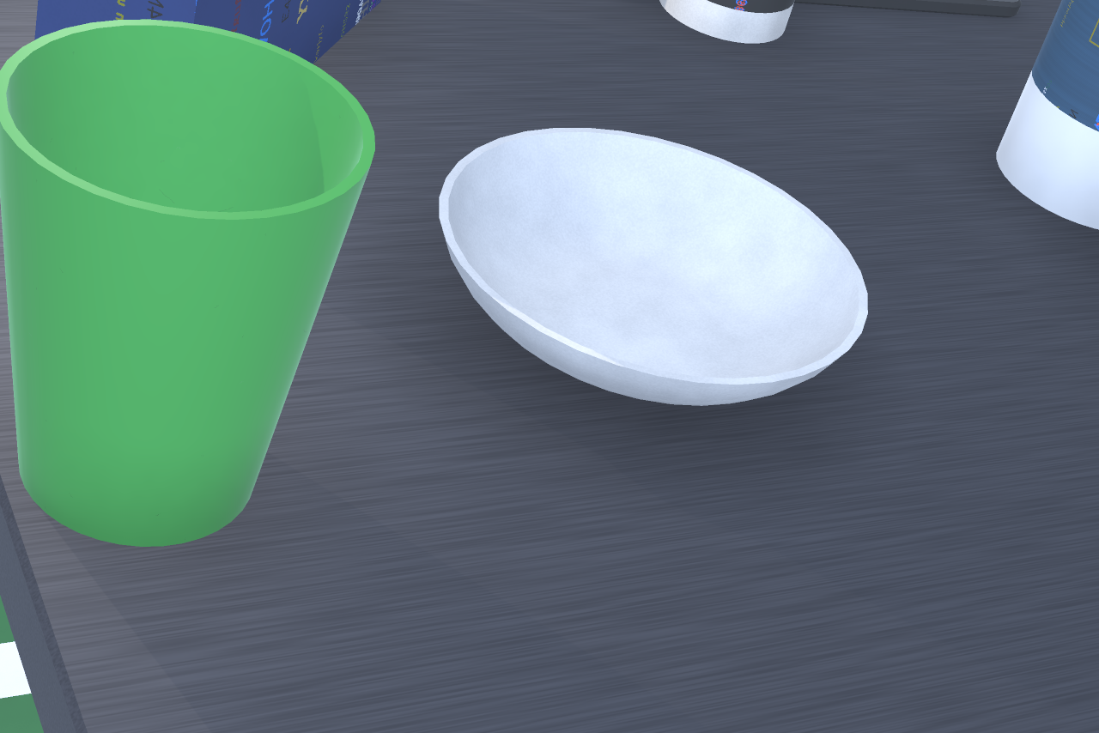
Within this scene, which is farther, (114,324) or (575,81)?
(575,81)

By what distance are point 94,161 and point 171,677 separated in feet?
0.451

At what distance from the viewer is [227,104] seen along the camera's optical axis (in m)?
0.510

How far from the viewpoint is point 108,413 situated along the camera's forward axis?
1.554 ft

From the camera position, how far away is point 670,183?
2.236 ft

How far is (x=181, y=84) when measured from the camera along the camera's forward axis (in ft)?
1.662

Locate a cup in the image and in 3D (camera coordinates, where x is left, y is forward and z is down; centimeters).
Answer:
(160,293), at (9.0, 44.6, -1.7)

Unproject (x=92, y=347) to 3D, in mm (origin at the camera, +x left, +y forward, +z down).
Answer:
(109, 460, -5)

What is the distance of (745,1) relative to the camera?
82.8 cm

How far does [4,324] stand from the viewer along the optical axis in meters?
0.567

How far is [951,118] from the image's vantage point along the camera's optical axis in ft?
2.721

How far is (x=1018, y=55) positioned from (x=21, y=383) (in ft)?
1.846

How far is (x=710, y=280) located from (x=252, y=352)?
0.779 feet

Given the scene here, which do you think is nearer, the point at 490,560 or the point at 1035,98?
the point at 490,560

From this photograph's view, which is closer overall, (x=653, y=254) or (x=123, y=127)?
(x=123, y=127)

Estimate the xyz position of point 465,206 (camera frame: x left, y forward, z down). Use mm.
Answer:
(28, 634, -53)

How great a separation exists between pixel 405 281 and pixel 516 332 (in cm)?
6.7

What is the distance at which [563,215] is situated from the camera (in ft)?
2.195
